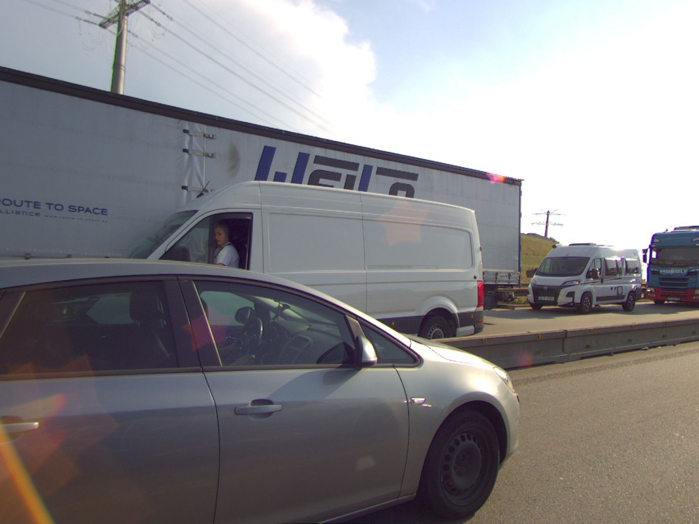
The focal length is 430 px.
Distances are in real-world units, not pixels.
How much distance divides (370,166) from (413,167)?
123cm

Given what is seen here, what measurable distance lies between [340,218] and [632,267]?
17.2 m

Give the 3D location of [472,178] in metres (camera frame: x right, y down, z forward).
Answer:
(3.19, -2.11, 11.43)

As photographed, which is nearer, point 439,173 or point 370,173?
point 370,173

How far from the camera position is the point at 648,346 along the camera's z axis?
8659 mm

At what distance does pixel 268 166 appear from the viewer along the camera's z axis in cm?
813

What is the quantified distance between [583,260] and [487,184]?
675 centimetres

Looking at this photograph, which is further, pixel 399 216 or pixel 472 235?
pixel 472 235

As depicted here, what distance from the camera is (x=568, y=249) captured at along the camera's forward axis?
17.0m

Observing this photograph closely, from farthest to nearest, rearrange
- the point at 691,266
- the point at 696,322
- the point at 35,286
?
the point at 691,266 → the point at 696,322 → the point at 35,286

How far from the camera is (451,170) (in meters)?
11.0

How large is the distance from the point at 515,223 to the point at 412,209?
263 inches

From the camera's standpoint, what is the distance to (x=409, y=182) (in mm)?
10069

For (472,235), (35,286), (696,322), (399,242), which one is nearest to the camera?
(35,286)

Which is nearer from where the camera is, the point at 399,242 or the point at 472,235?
the point at 399,242

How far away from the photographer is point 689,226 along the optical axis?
849 inches

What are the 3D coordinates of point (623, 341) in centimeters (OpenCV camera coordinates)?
(527, 148, 857)

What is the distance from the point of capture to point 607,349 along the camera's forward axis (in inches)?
318

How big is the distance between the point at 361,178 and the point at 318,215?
3767 mm

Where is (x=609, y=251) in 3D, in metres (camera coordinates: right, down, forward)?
(10.06, -0.41, 17.26)

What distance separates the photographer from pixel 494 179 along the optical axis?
39.5 ft

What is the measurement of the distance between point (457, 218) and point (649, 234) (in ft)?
65.7

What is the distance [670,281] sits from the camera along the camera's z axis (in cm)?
2154
